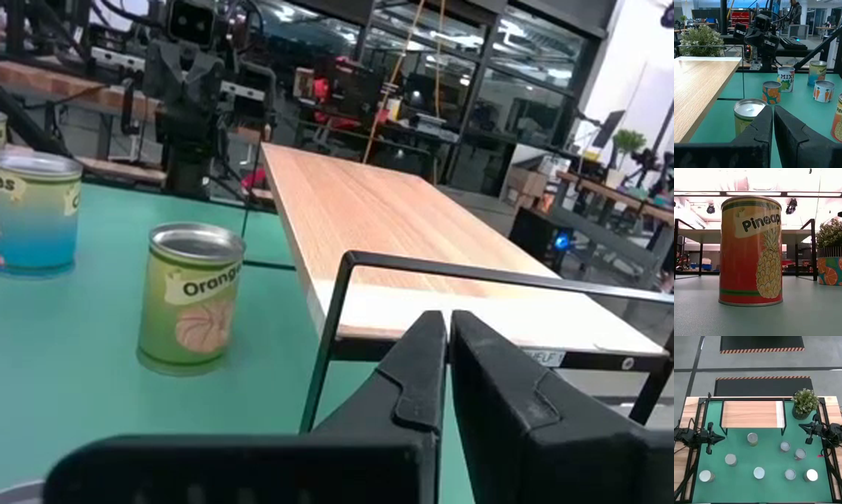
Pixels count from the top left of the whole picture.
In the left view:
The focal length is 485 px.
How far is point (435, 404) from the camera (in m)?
0.066
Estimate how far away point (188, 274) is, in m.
0.326
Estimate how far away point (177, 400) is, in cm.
32.8
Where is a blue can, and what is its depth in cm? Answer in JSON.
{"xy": [32, 210], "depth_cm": 39.6}
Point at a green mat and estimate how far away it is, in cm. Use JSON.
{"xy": [73, 392], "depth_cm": 30.8}
